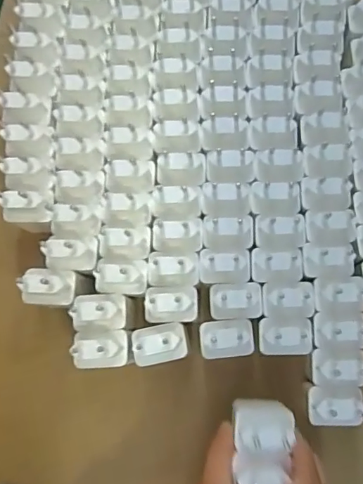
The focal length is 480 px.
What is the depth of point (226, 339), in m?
0.332
